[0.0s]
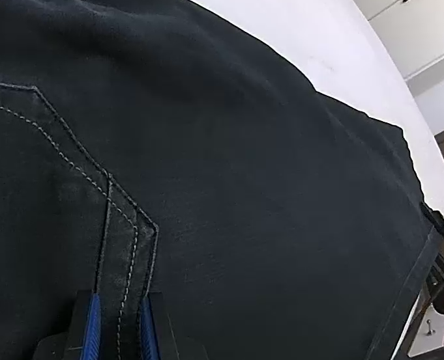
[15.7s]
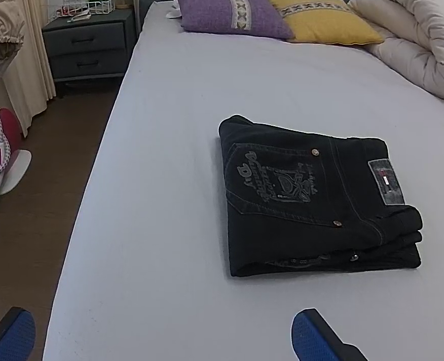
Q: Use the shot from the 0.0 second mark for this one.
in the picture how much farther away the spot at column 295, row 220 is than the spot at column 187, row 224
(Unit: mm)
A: 50
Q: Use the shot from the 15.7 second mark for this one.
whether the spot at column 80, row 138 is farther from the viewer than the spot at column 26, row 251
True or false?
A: true
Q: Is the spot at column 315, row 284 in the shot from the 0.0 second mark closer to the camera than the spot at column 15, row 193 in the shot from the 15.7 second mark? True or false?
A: true
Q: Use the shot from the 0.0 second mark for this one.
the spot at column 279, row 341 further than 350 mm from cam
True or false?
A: false
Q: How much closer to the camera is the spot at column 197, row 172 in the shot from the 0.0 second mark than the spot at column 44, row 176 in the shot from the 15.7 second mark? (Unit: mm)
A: 1295
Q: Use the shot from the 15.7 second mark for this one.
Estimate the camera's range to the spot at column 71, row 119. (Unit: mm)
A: 1910
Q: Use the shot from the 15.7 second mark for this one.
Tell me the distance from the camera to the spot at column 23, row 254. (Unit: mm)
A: 1098
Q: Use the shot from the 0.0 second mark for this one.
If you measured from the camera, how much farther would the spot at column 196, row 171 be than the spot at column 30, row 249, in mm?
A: 63
